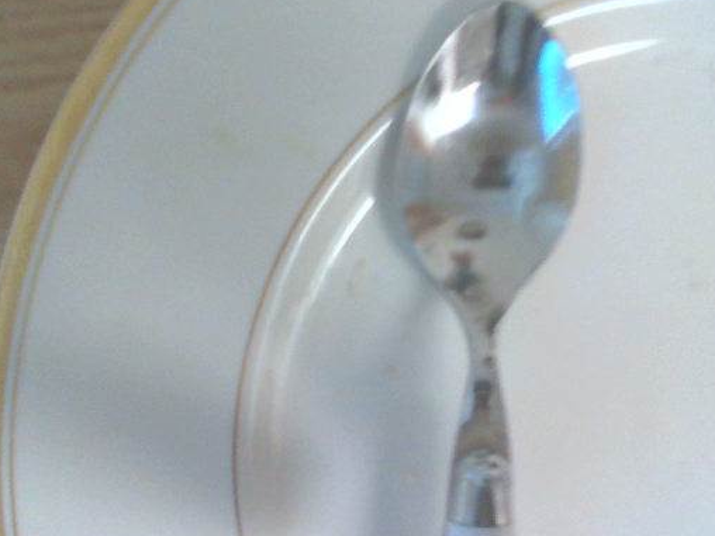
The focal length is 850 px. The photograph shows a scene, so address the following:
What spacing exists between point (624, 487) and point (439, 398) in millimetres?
43

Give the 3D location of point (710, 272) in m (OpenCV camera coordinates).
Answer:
(0.072, 0.001, 0.177)

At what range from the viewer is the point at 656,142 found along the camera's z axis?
0.573 feet

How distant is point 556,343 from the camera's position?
0.18 metres

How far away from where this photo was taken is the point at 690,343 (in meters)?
0.18

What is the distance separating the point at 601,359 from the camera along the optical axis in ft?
0.58

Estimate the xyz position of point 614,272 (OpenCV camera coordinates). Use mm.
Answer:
(53, 1, 176)

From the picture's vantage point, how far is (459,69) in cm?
15.8

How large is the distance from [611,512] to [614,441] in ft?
0.05

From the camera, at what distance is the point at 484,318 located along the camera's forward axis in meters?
0.17

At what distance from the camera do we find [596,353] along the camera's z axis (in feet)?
0.58

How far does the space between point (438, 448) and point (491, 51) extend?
0.08m

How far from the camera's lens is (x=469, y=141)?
0.524ft

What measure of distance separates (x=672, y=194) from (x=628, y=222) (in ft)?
0.04
